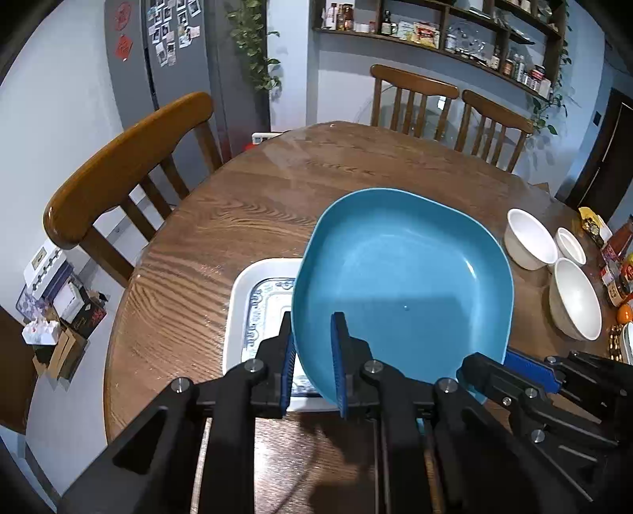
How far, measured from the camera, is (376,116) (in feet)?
3.17

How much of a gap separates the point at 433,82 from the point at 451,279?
109.1cm

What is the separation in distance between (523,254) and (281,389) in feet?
1.14

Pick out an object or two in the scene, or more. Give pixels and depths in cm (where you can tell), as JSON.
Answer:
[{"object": "wooden chair", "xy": [127, 166], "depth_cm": 27.8}, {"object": "wooden table", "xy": [257, 206], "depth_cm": 32.6}, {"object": "orange", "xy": [624, 314]}, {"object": "blue plate", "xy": [404, 285], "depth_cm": 13.3}]

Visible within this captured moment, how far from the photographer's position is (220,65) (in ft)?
2.33

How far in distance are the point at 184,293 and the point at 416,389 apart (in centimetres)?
24.1

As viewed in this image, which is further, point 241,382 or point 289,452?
point 289,452

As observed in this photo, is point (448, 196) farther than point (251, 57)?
No

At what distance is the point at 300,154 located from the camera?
0.42m

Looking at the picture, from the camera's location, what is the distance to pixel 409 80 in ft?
2.62

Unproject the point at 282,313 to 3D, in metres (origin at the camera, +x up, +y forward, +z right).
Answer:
(-0.049, 0.214, -0.032)

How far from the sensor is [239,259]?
0.27m

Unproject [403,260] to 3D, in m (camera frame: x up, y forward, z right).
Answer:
(-0.001, 0.140, 0.052)

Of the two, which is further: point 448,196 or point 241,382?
point 448,196

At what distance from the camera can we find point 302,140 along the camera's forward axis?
1.535 ft

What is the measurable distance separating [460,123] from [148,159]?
1.31 metres

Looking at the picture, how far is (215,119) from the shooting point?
86.2cm

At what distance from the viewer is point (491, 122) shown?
0.81m
